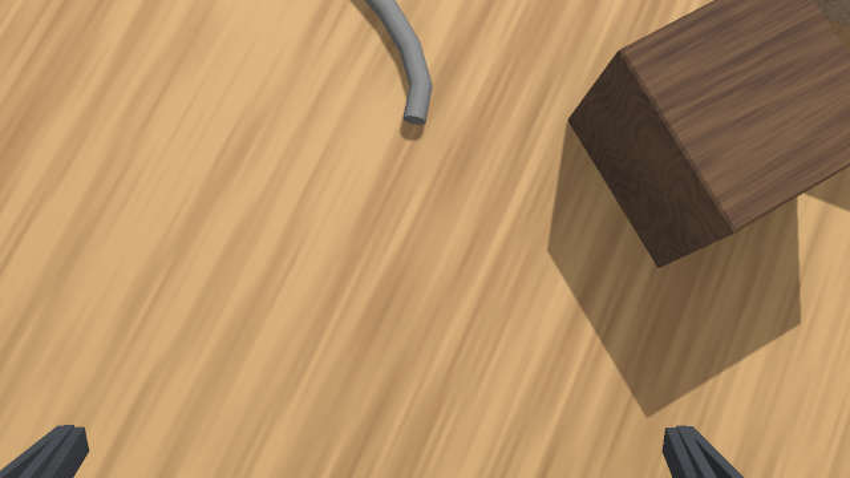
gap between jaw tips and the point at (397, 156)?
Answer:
124 mm.
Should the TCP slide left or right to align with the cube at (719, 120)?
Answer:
Right.
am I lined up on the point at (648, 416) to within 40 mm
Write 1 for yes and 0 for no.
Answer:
0
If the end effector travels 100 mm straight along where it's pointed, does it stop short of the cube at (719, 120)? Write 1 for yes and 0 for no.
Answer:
0
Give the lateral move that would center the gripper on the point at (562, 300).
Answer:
46 mm right.
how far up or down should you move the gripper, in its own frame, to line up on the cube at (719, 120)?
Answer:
29 mm up.
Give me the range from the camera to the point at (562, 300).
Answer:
238 mm.
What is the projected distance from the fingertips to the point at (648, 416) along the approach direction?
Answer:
87 mm.
